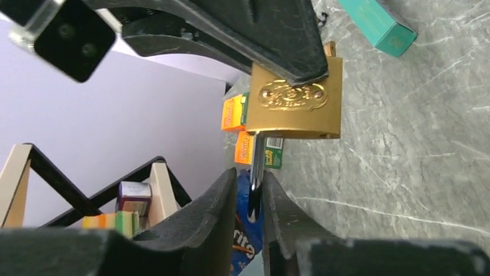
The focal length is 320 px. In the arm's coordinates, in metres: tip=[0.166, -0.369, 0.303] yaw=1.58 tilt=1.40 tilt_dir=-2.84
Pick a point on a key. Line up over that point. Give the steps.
Key: pixel (257, 165)
Going straight down, the gripper lands: right of the image
Error right in the image ≈ 0.014 m, after correcting for the viewing angle (in raw pixels, the point is left of the landing spot)
Error up in the image ≈ 0.003 m
Image right, in the arm's axes = (cos(yaw), sin(yaw)) = (cos(1.58), sin(1.58)) = (-0.009, 1.000)
Image up, in the arm's axes = (-sin(yaw), cos(yaw)) = (-1.000, -0.009)
Move = error right × image right + error up × image up = 0.014 × (-0.009, 1.000) + 0.003 × (-1.000, -0.009) = (-0.003, 0.014) m
New position = tip + move = (0.166, -0.369) + (-0.003, 0.014) = (0.163, -0.355) m
Distance to move = √((-0.003)² + 0.014²) = 0.014 m
Lined up already (within 0.02 m)? 0.014 < 0.02, so yes
